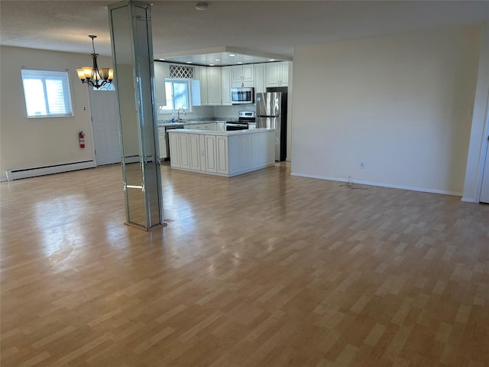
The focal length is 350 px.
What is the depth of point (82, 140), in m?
7.695
